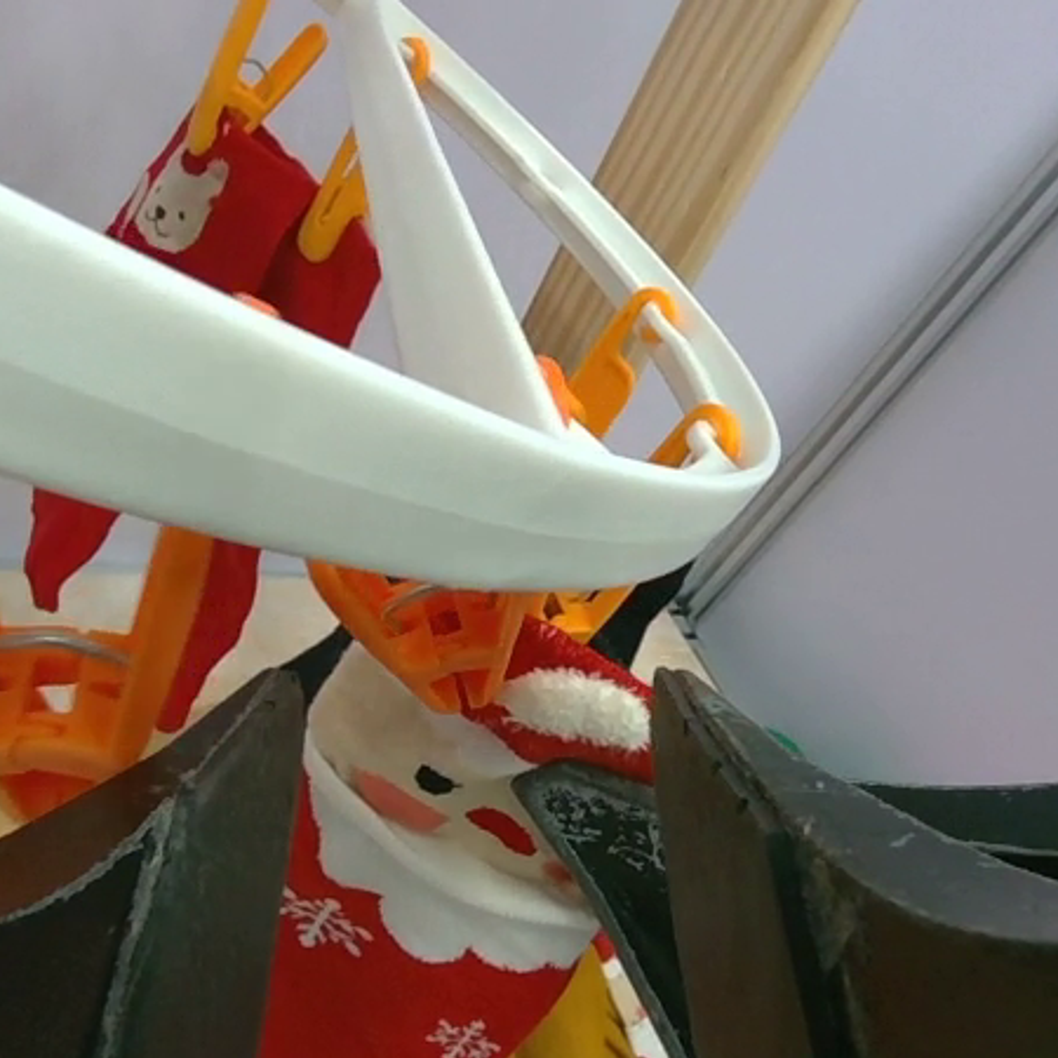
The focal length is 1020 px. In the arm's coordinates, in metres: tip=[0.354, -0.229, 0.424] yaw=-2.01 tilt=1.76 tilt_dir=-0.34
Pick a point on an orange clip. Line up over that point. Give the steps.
Orange clip: at (438, 638)
Spot straight below the gripper: (474, 696)
Error right in the image ≈ -0.004 m
Error up in the image ≈ 0.015 m
Image right, in the arm's axes = (cos(yaw), sin(yaw)) = (cos(-2.01), sin(-2.01)) = (-0.425, -0.905)
Image up, in the arm's axes = (-sin(yaw), cos(yaw)) = (0.905, -0.425)
Move = error right × image right + error up × image up = -0.004 × (-0.425, -0.905) + 0.015 × (0.905, -0.425) = (0.015, -0.003) m
New position = tip + move = (0.354, -0.229) + (0.015, -0.003) = (0.369, -0.232) m
Distance to move = √(0.015² + (-0.003)²) = 0.015 m
Already lined up (within 0.02 m)? 0.015 < 0.02, so yes
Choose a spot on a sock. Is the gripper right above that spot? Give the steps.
Sock: at (403, 943)
Spot straight below the gripper: (474, 696)
Error right in the image ≈ 0.026 m (measured parallel to the ground, though from here the point appears left of the landing spot)
Error up in the image ≈ 0.015 m (measured parallel to the ground, though from here the point appears below the landing spot)
Image right, in the arm's axes = (cos(yaw), sin(yaw)) = (cos(-2.01), sin(-2.01)) = (-0.425, -0.905)
Image up, in the arm's axes = (-sin(yaw), cos(yaw)) = (0.905, -0.425)
Move = error right × image right + error up × image up = 0.026 × (-0.425, -0.905) + 0.015 × (0.905, -0.425) = (0.003, -0.030) m
New position = tip + move = (0.354, -0.229) + (0.003, -0.030) = (0.357, -0.259) m
Distance to move = √(0.003² + (-0.030)²) = 0.030 m
Lined up (within 0.02 m)? 0.030 ≥ 0.02, so no
